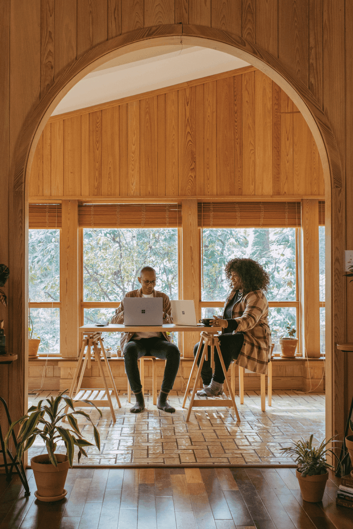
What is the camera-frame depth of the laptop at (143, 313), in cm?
390.6
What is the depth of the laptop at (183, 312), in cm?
400.4
